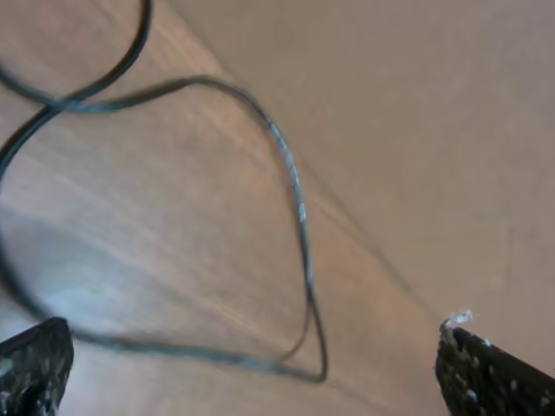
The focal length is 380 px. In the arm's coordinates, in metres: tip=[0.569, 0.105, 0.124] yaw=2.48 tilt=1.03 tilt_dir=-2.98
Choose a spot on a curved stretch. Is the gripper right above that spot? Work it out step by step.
Curved stretch: pixel (71, 103)
Going straight down, the gripper lands at: (50, 316)
Gap right in the image ≈ -0.005 m (measured parallel to the ground, though from here the point appears right of the landing spot)
Gap up in the image ≈ 0.110 m
Image right, in the arm's axes = (cos(yaw), sin(yaw)) = (cos(2.48), sin(2.48)) = (-0.789, 0.614)
Image up, in the arm's axes = (-sin(yaw), cos(yaw)) = (-0.614, -0.789)
Move = gap right × image right + gap up × image up = -0.005 × (-0.789, 0.614) + 0.110 × (-0.614, -0.789) = (-0.064, -0.090) m
New position = tip + move = (0.569, 0.105) + (-0.064, -0.090) = (0.505, 0.015) m
Length of the move = √((-0.064)² + (-0.090)²) = 0.110 m
Lined up (within 0.02 m)? 0.110 ≥ 0.02, so no
